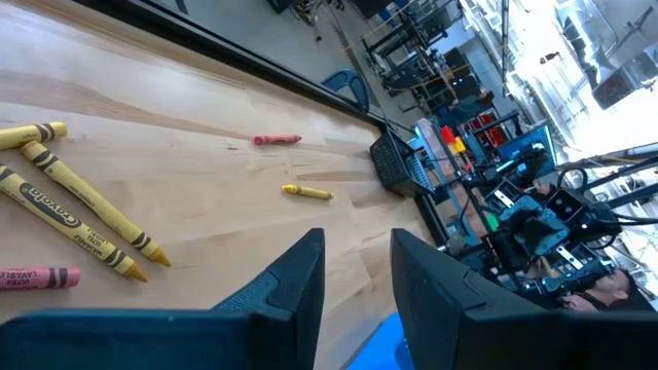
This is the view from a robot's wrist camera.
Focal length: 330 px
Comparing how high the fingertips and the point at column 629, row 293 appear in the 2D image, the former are higher.
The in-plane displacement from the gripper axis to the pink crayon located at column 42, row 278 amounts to 13.5 cm left and 3.0 cm down.
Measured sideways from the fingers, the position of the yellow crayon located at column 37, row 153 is 15.7 cm left.
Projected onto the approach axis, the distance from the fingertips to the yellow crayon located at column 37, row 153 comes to 6.3 cm.
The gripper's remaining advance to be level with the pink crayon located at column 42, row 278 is 2.4 cm.
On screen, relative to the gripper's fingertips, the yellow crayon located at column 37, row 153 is higher.
